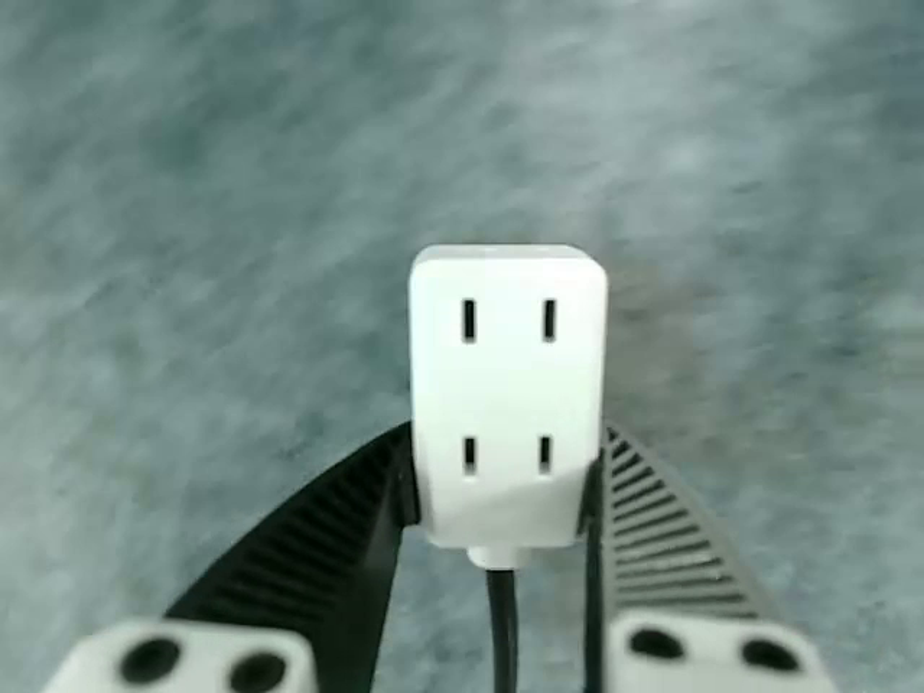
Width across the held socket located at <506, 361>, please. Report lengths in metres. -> 0.031
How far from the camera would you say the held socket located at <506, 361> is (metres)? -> 0.102
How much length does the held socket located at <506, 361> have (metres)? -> 0.058
